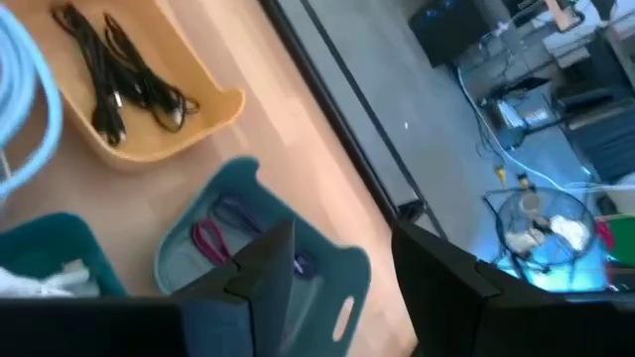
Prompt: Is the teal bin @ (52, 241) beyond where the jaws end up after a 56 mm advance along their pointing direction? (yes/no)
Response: Yes

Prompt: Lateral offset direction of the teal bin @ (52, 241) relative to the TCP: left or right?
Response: Left

